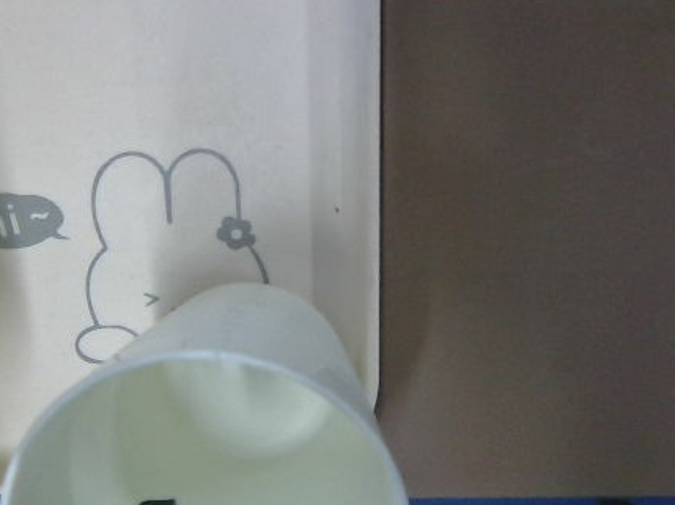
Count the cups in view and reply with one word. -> One
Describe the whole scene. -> A white cup is in the foreground, with its open rim toward the camera. Behind it is a pale, flat surface with a grey line drawing of a bunny-like character and part of a speech bubble. A plain brown surface fills the right side, with a strip of blue along the bottom edge.
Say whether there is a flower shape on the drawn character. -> Yes, a small grey flower.
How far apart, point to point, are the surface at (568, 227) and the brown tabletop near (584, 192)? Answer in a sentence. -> The distance of the surface at (568, 227) from the brown tabletop near (584, 192) is about 11 millimeters.
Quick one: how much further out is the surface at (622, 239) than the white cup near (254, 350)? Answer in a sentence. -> Relative to the camera, the surface at (622, 239) is deeper than the white cup near (254, 350) by 64 millimeters.
